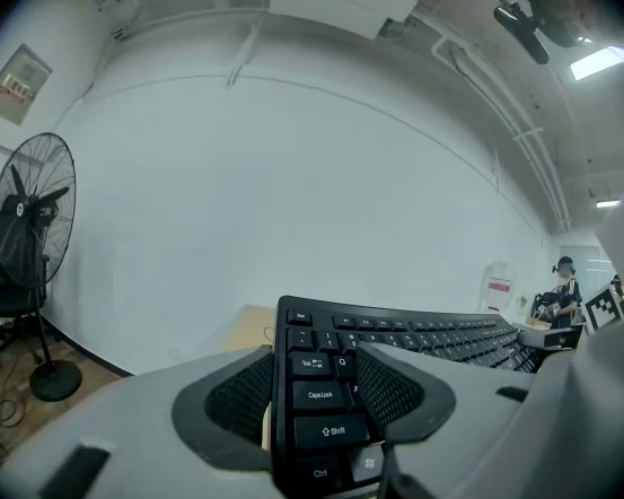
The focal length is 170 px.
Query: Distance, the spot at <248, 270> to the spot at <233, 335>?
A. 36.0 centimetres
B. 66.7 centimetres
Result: A
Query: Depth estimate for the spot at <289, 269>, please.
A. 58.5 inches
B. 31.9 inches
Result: B
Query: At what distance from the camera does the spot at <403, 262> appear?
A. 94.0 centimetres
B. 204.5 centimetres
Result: A
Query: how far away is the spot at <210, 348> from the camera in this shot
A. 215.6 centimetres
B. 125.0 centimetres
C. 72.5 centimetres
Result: C
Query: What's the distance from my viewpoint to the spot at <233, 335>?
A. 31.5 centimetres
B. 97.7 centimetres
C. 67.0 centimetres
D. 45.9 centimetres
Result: D
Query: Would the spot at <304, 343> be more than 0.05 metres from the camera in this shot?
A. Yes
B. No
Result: A
